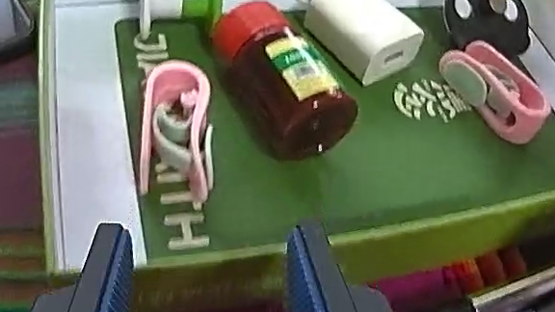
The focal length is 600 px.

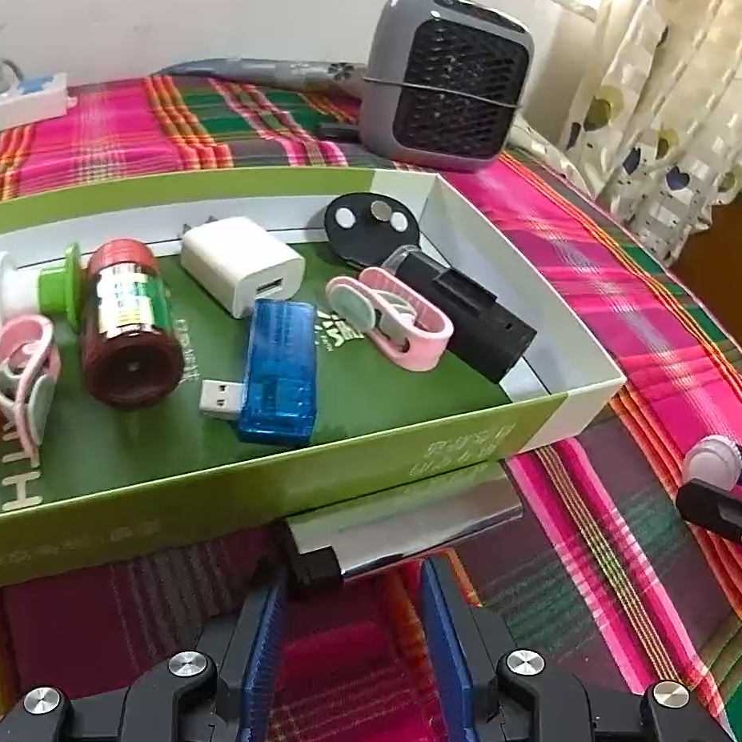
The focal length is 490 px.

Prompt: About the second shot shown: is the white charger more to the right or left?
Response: Left.

